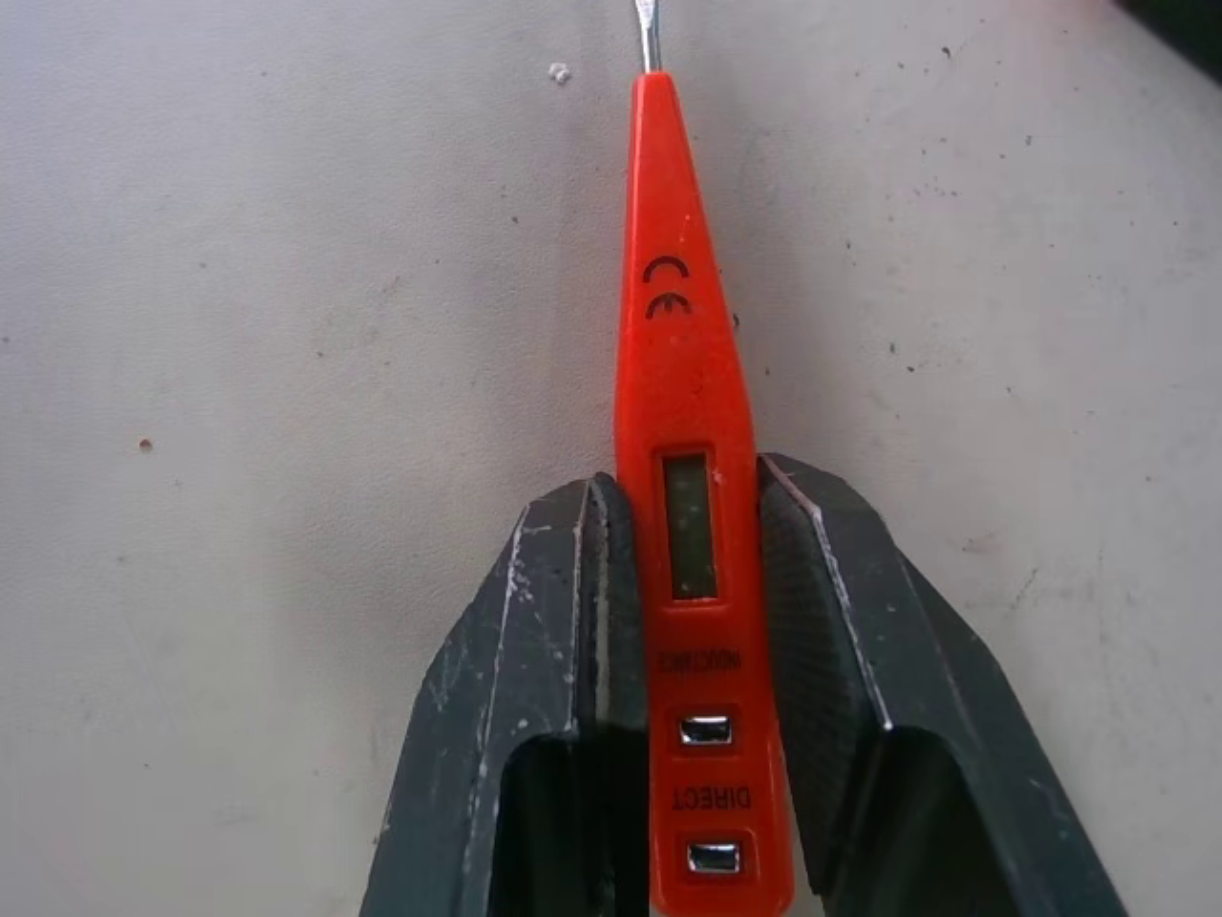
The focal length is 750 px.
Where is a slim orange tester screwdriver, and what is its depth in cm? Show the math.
Position in the image: (682, 461)
Endpoints: (617, 465), (754, 454)
Size in pixels = √((754 - 617)² + (465 - 454)²) = 137 px
Physical size ≈ 1.7 cm
Distance from the camera = focal length × physical size / size in pixels = 750 × 1.7 / 137 = 9.3 cm
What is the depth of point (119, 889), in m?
0.10
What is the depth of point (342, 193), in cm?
10.8
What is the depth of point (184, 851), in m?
0.10
